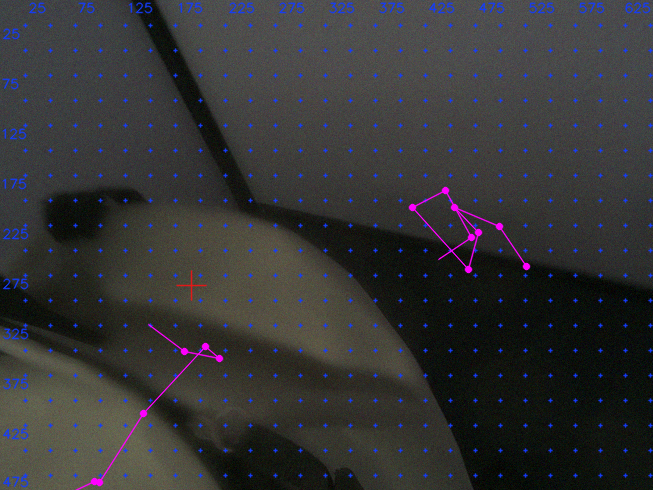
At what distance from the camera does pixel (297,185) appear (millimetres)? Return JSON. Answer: {"value_mm": 810}
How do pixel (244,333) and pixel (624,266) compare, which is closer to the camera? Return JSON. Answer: {"value": "pixel (244,333)"}
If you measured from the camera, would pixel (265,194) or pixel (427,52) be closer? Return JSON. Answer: {"value": "pixel (427,52)"}
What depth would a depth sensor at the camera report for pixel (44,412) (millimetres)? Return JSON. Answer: {"value_mm": 161}
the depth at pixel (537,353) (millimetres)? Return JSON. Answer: {"value_mm": 485}
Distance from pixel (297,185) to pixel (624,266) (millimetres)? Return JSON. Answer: {"value_mm": 517}
